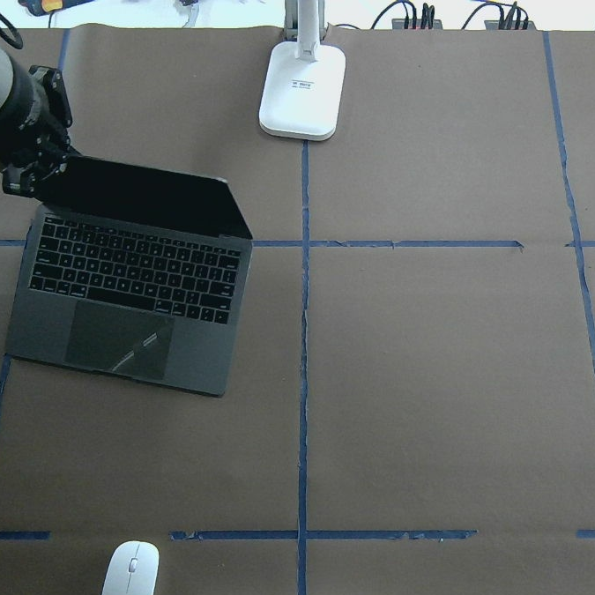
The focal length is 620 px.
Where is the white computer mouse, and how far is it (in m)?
(129, 591), 0.706 m
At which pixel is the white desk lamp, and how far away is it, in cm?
(303, 88), 96.6 cm
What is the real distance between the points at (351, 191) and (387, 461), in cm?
40.3
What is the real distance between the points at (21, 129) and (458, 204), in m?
0.62
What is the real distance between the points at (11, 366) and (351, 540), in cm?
50.2
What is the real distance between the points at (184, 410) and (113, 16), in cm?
82.4
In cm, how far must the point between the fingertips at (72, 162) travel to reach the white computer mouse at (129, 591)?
48.5
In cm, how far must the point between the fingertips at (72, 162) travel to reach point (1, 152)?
13.6
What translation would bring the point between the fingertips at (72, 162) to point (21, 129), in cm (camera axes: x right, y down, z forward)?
2.0, 1.1, -15.5
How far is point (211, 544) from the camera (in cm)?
75.1
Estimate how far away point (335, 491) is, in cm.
77.4
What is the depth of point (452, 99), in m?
0.99
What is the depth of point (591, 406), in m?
0.82
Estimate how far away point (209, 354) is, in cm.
81.7
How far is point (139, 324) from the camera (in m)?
0.82
